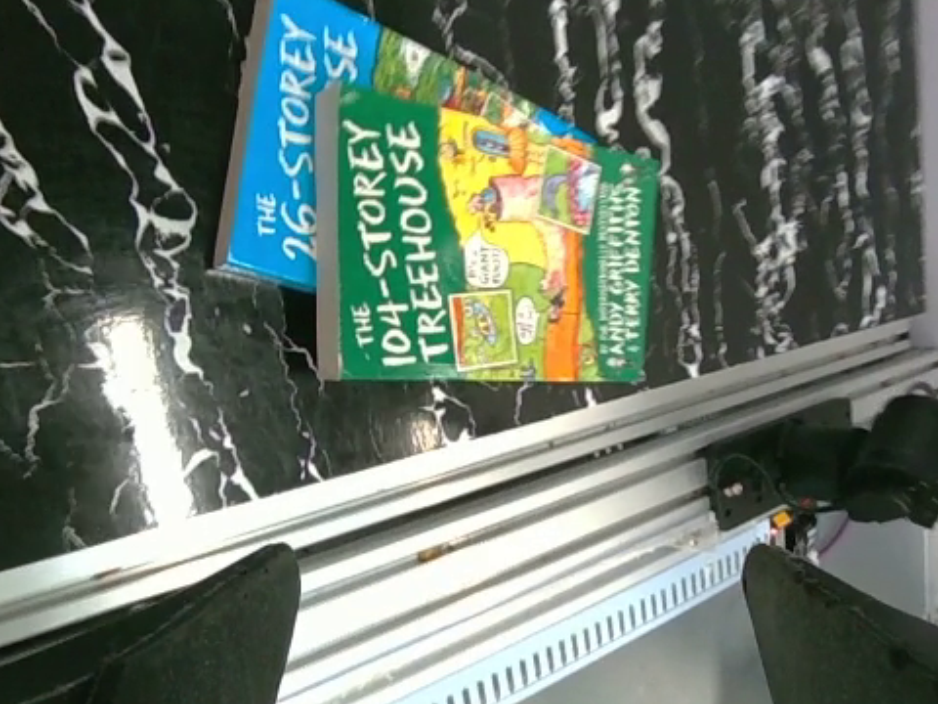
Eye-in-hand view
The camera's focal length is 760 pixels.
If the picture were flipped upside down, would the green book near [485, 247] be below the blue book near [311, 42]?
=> No.
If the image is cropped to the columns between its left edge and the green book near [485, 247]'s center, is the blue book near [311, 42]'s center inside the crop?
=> Yes.
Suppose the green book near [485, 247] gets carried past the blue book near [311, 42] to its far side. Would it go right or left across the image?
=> Left.
